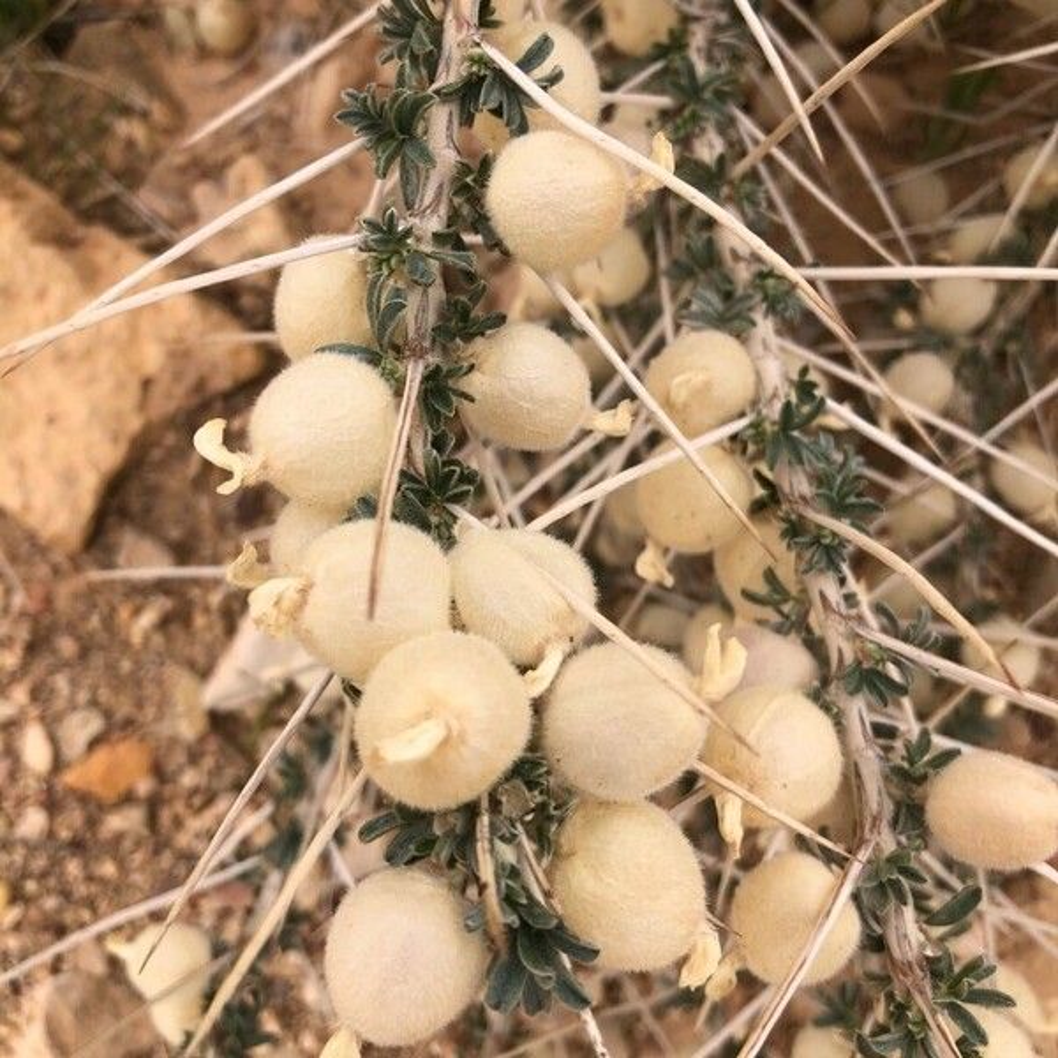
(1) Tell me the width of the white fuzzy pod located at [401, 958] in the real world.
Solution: The white fuzzy pod located at [401, 958]: about 0.6 in.
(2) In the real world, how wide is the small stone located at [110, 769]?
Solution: I'd put it at 0.4 in.
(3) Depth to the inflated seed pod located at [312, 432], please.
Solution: Roughly 6.7 in.
